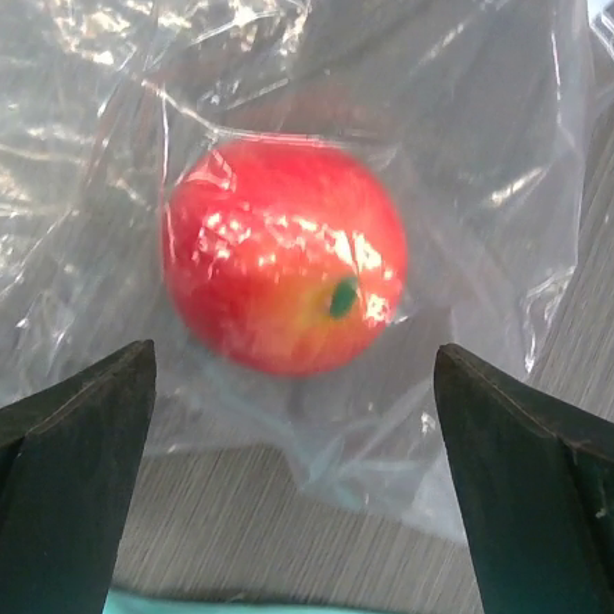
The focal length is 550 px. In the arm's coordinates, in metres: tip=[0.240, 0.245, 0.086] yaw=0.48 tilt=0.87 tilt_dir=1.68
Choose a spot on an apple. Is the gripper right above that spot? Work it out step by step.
Apple: at (284, 240)
Going straight down, the gripper lands at: (269, 343)
Gap right in the image: about 0.003 m
Gap up in the image: about 0.031 m
Image right, in the arm's axes = (cos(yaw), sin(yaw)) = (cos(0.48), sin(0.48)) = (0.887, 0.462)
Image up, in the arm's axes = (-sin(yaw), cos(yaw)) = (-0.462, 0.887)
Move = gap right * image right + gap up * image up = 0.003 * (0.887, 0.462) + 0.031 * (-0.462, 0.887) = (-0.012, 0.029) m
Target = tip + move = (0.240, 0.245) + (-0.012, 0.029) = (0.228, 0.274) m
Distance to move = sqrt((-0.012)^2 + 0.029^2) = 0.031 m
Lined up (within 0.02 m)? 0.031 >= 0.02, so no
